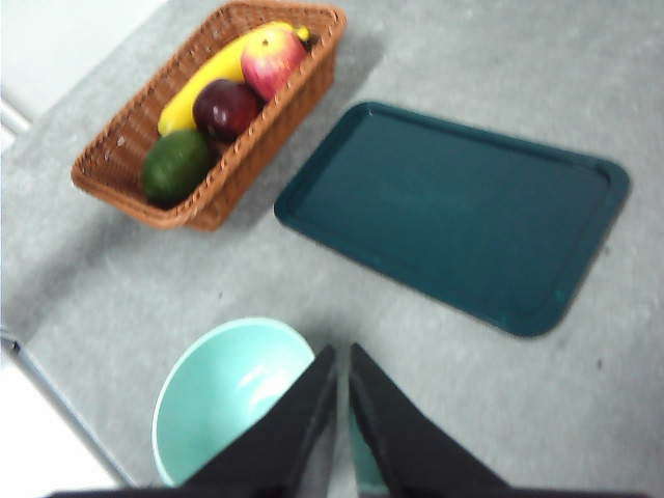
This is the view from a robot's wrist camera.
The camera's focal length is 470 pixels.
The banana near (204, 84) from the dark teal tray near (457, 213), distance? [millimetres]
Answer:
310 mm
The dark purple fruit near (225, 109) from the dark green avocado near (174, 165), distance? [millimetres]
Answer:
76 mm
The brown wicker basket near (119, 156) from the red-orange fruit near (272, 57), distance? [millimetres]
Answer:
201 mm
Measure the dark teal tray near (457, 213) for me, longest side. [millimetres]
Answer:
265 mm
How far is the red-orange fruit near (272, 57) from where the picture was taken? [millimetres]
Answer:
470 mm
